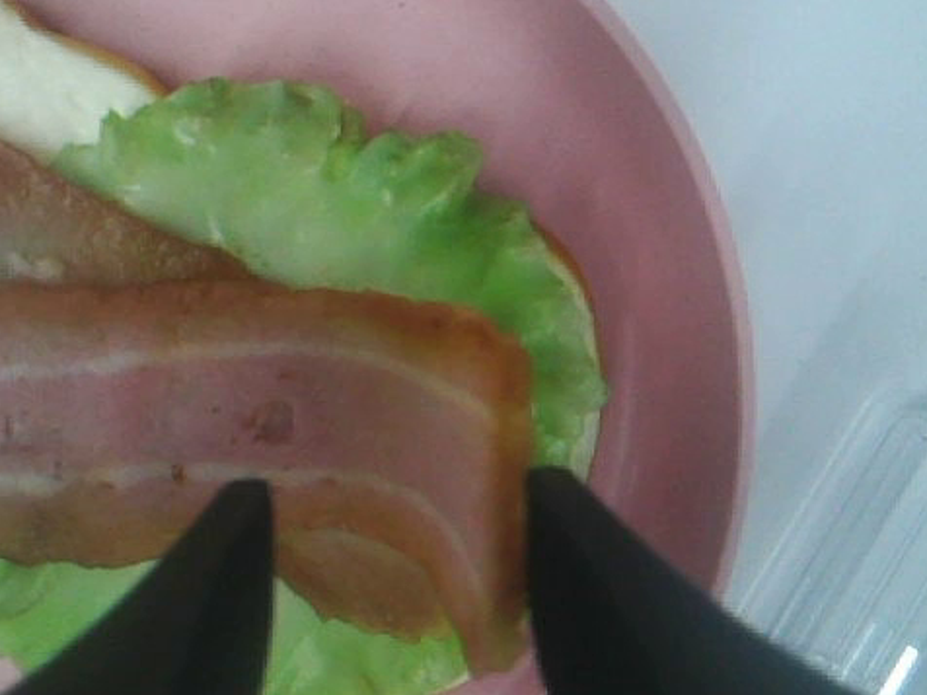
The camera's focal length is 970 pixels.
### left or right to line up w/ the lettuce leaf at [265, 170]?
Left!

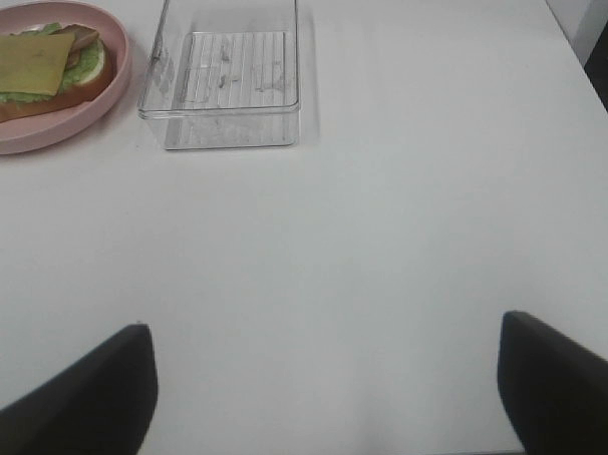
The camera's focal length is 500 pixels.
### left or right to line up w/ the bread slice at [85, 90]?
Left!

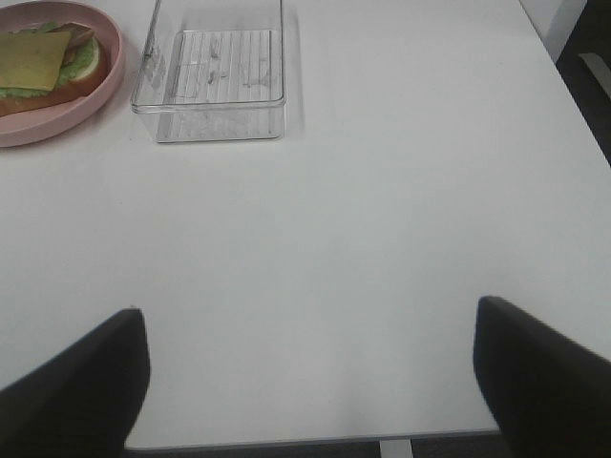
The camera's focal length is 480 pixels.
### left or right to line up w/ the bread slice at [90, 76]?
Left!

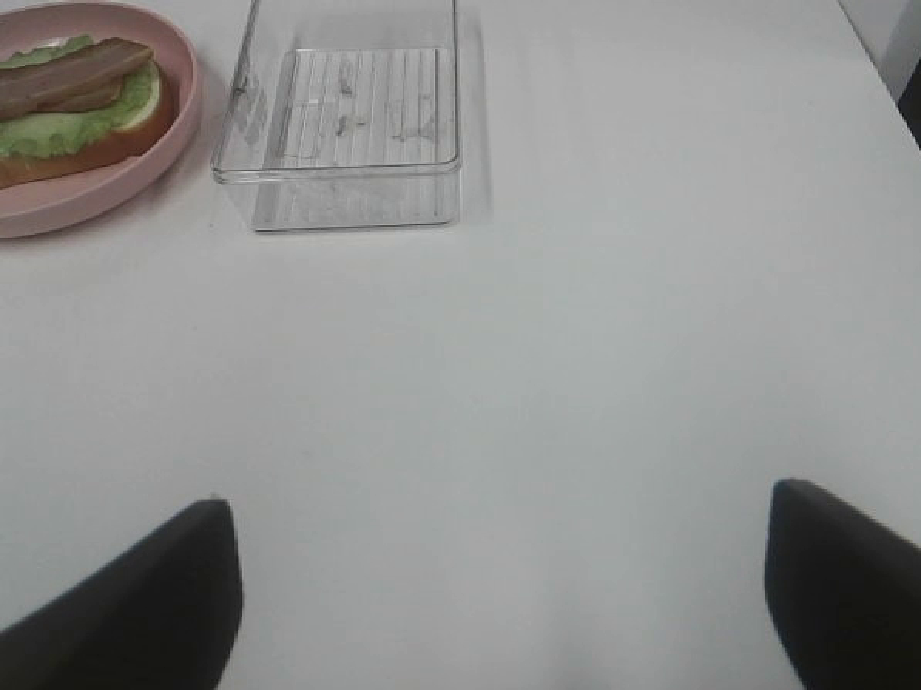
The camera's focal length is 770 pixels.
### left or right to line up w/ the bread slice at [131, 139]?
Left!

